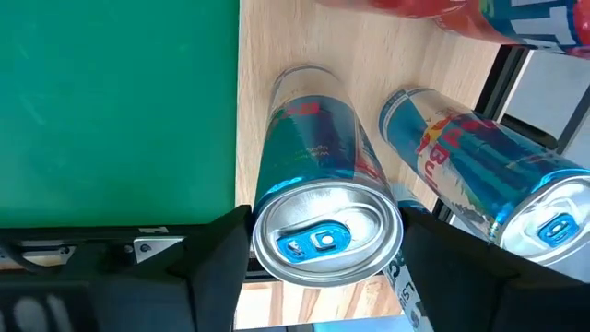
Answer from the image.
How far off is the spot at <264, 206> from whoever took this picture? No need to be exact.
9 centimetres

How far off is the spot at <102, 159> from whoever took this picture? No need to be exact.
23 centimetres

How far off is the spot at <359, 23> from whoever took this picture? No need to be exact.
19 centimetres

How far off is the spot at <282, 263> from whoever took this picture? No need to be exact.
10 centimetres

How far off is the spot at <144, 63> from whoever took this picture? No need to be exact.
20 centimetres

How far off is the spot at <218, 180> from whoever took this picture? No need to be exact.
26 centimetres

